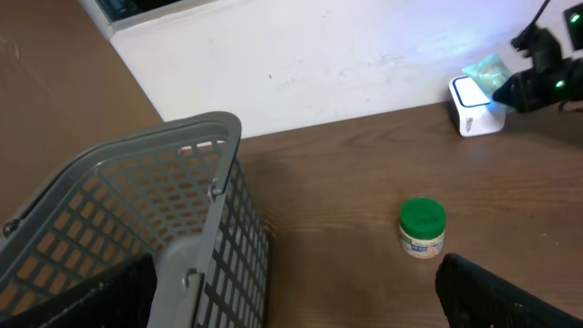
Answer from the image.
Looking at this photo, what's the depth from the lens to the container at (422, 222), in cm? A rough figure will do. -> around 44 cm
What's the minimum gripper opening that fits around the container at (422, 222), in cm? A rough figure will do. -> around 6 cm
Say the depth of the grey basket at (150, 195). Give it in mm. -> around 527 mm
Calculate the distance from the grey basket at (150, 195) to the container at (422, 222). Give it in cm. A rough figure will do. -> around 46 cm
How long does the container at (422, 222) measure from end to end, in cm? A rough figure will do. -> around 10 cm
